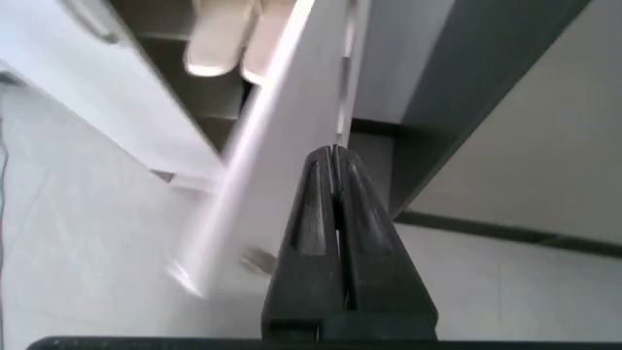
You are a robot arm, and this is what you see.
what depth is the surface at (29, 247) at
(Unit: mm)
Around 1009 mm.

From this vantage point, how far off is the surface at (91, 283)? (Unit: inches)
I'd say 37.8 in.

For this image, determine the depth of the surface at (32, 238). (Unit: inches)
Around 39.9 in.

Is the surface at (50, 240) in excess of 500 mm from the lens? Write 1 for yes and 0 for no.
1

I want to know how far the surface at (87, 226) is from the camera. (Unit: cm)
Estimated at 100.8 cm.

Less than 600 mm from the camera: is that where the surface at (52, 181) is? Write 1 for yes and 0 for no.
0

